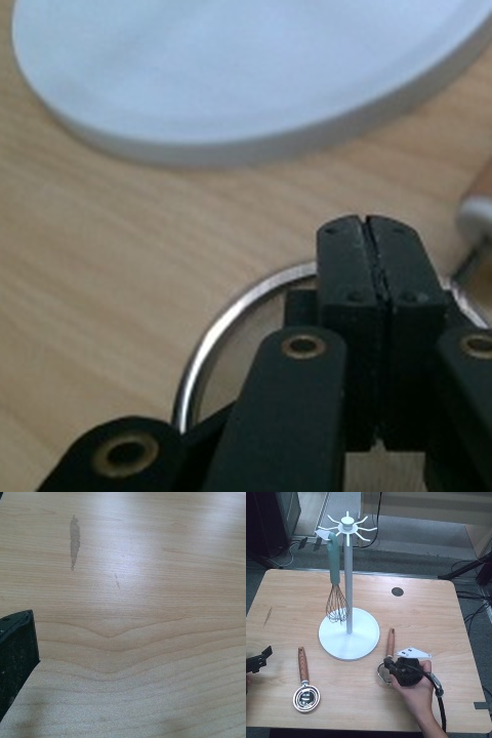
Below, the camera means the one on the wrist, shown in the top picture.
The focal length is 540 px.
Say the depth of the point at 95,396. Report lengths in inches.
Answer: 6 in
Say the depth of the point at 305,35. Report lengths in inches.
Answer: 7 in
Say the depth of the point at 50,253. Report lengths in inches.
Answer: 7 in
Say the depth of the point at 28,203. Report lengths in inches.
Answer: 8 in
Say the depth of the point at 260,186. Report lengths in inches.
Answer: 7 in
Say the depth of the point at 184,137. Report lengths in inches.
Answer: 7 in
